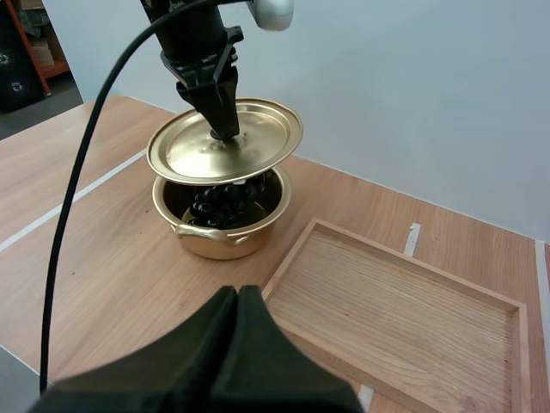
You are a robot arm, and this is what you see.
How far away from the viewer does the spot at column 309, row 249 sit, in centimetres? Approximately 42.2 centimetres.
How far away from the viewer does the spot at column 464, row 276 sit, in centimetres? Approximately 41.7 centimetres.
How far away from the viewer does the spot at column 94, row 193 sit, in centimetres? Approximately 48.4 centimetres.
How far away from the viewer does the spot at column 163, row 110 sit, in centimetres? Approximately 67.2 centimetres.
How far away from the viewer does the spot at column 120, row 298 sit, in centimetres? Approximately 36.4 centimetres.
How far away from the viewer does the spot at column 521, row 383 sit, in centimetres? Approximately 30.5 centimetres.
